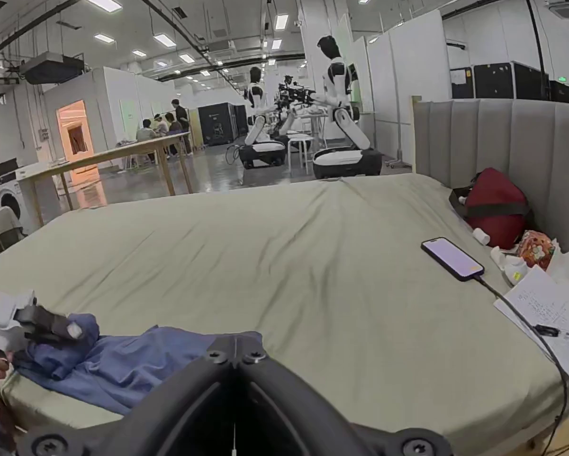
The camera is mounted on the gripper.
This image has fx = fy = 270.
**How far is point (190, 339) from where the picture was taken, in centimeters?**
36 cm

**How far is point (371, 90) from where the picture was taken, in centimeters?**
374 cm

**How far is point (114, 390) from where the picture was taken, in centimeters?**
27 cm

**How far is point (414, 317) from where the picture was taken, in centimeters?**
41 cm

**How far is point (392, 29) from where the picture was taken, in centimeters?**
259 cm

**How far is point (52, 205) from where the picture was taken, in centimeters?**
222 cm

